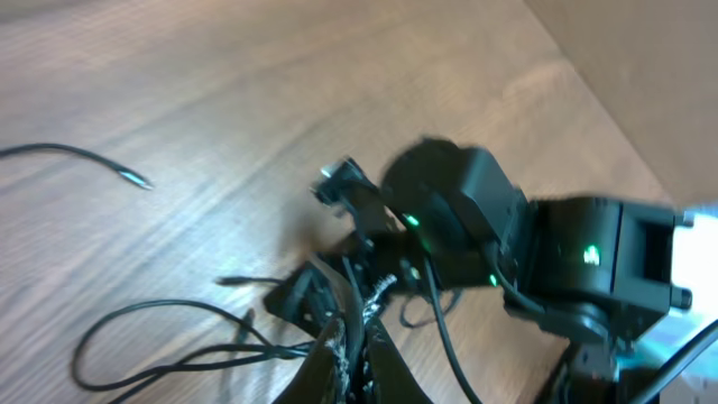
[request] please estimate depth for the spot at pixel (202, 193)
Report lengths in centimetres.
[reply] 40.6 centimetres.
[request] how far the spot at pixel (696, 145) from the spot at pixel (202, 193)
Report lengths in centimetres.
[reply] 90.0 centimetres.
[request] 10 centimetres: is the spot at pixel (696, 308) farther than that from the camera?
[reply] Yes.
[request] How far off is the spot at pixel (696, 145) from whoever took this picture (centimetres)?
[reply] 71.3 centimetres.
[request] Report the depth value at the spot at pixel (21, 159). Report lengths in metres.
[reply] 0.348 metres.
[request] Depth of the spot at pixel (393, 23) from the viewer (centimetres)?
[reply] 60.3 centimetres.
